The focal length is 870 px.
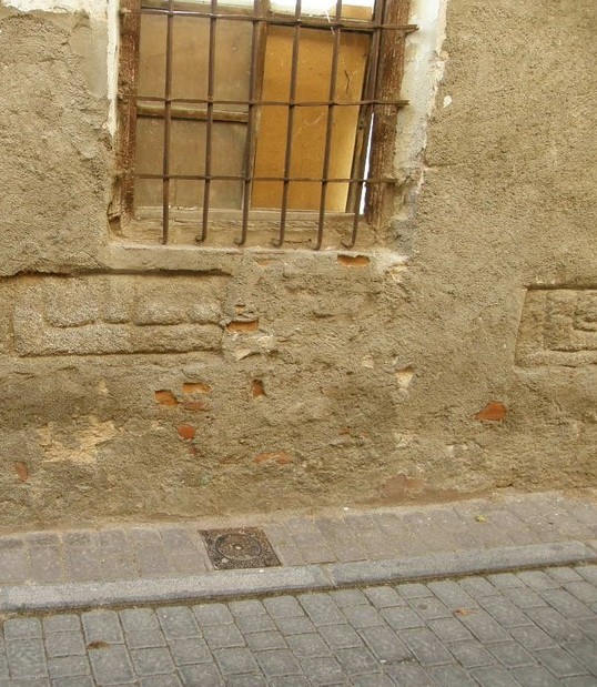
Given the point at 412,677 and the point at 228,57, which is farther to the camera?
the point at 228,57

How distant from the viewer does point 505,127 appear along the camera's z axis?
3742 mm

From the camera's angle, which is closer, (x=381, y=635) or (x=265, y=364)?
(x=381, y=635)

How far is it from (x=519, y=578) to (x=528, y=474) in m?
0.77

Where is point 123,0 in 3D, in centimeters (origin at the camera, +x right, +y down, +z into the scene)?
(-68, -133, 339)

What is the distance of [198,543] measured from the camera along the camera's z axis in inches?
142

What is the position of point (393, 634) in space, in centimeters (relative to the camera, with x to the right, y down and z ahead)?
(34, 103, 311)

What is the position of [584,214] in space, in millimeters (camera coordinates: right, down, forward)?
(1291, -581, 3941)

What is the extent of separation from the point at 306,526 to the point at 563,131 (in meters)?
2.06

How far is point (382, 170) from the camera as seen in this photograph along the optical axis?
384 centimetres

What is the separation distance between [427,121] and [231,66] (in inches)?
33.8

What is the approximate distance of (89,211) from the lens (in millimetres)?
3359

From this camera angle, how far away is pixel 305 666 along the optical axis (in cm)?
289

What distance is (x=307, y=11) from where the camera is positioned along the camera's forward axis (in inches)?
145

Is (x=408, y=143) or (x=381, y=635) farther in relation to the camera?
(x=408, y=143)

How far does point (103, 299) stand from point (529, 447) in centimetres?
213

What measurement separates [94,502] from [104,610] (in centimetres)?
63

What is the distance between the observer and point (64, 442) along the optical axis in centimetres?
355

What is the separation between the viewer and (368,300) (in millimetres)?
3799

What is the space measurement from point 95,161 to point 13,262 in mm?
494

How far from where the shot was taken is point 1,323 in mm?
3371
